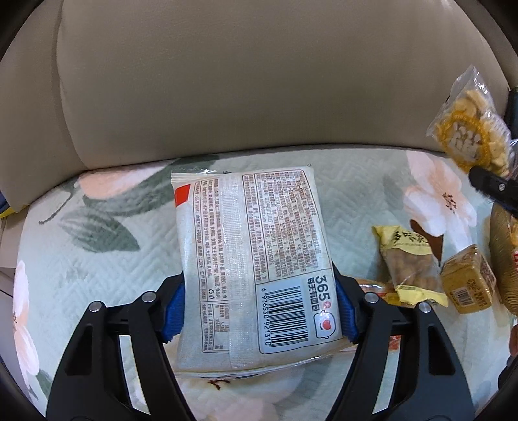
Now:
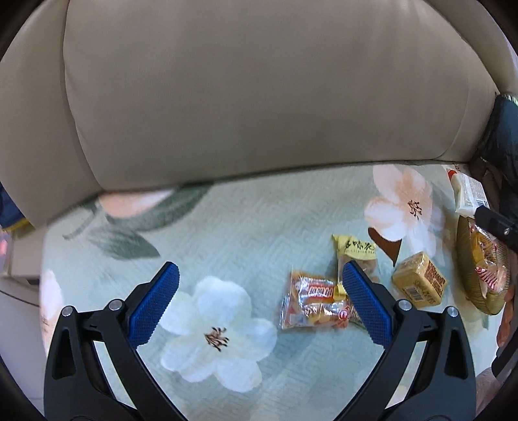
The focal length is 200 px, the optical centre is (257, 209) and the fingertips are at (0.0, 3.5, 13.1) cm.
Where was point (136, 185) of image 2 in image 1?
[123, 162]
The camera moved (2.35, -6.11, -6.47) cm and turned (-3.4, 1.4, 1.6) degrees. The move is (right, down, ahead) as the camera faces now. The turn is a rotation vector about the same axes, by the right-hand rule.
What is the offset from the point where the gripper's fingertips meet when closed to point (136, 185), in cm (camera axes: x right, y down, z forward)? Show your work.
Same point in image 1: (123, 162)
Lens distortion: too large to triangulate
Depth ~ 23.1 cm
Right of the camera ~ -16.3 cm
Down from the camera ~ -3.2 cm
From the fingertips = (right, down, depth) - fingertips = (-16.3, -3.2, 23.1) - (0.0, 3.5, 13.1) = (-16.3, -6.7, 10.0) cm
Between the fingers? no
